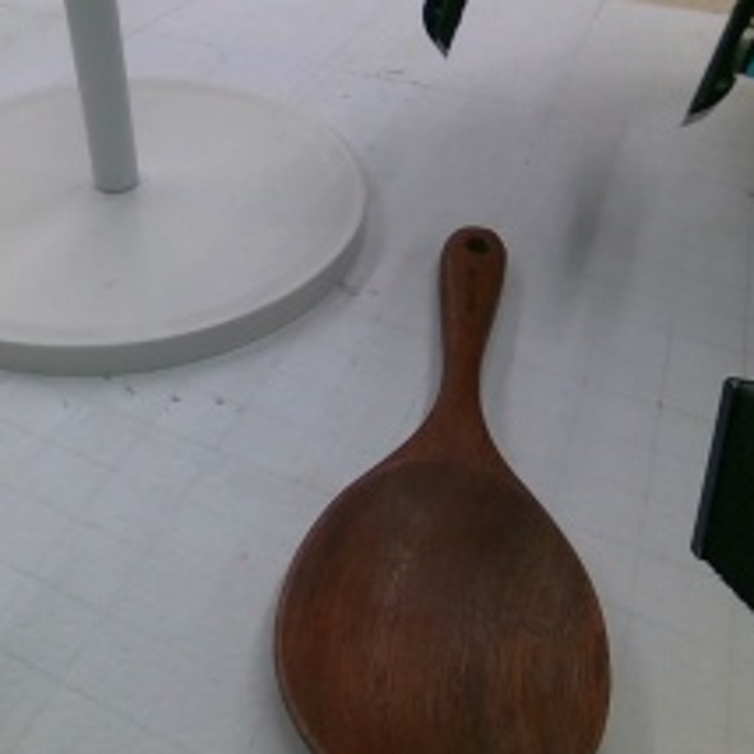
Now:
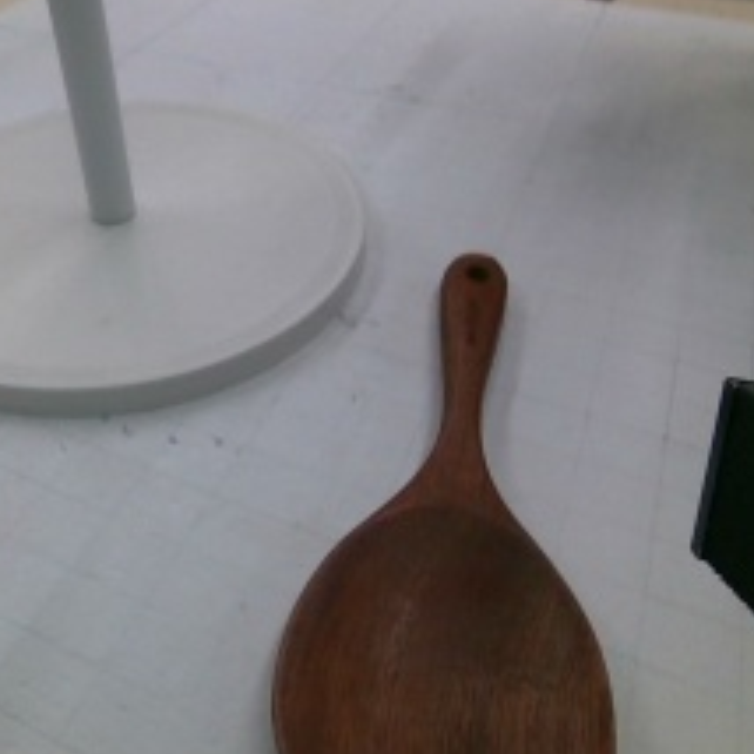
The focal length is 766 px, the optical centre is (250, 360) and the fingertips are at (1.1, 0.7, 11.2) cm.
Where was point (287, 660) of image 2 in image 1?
[287, 606]
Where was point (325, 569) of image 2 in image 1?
[326, 519]
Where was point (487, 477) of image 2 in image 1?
[487, 436]
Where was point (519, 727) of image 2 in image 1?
[516, 669]
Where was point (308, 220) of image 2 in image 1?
[309, 192]
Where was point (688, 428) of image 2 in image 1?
[683, 397]
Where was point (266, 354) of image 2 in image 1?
[266, 318]
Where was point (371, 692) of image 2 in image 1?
[371, 635]
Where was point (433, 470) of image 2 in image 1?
[433, 428]
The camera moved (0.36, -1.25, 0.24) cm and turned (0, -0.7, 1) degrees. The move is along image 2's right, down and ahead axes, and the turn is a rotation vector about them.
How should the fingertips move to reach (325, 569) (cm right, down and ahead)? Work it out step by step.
Match in image 1: (326, 519)
Lens distortion: small
Corrected for the turn = (326, 519) rotated by (0, 0.7, -1) degrees = (338, 518)
Disparity in y = 518 − 569 = -51 px
Pixels from centre = 518 − 360 = 158 px
Depth = (focal length × move down − pixels from centre × move ahead) / disparity = (766 × (-1.25) − 158 × 0.24) / (-51) = (-957.5 − 37.92) / (-51) = -995.42 / (-51) = 19.5 cm
Right of the camera = (x − centre x) × depth / focal length = (325 − 250) × 19.5 / 766 = 1.9 cm
Down from the camera = (y − centre y) × depth / focal length = (569 − 360) × 19.5 / 766 = 5.3 cm
Offset = (right, down, depth) − fingertips = (1.9, 5.3, 19.5) − (1.1, 0.7, 11.2) = (0.8, 4.6, 8.3) cm
If I closed now, would that point be between the fingertips? no
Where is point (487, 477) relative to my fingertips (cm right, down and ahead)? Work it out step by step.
Match in image 1: (487, 436)
Lens distortion: small
Corrected for the turn = (487, 436) rotated by (0, 0.7, -1) degrees = (499, 432)
Disparity in y = 432 − 477 = -45 px
Pixels from centre = 432 − 360 = 72 px
Depth = (focal length × move down − pixels from centre × move ahead) / disparity = (766 × (-1.25) − 72 × 0.24) / (-45) = (-957.5 − 17.28) / (-45) = -974.78 / (-45) = 21.7 cm
Right of the camera = (x − centre x) × depth / focal length = (487 − 250) × 21.7 / 766 = 6.7 cm
Down from the camera = (y − centre y) × depth / focal length = (477 − 360) × 21.7 / 766 = 3.3 cm
Offset = (right, down, depth) − fingertips = (6.7, 3.3, 21.7) − (1.1, 0.7, 11.2) = (5.6, 2.6, 10.5) cm
If I closed now, would that point be between the fingertips? no
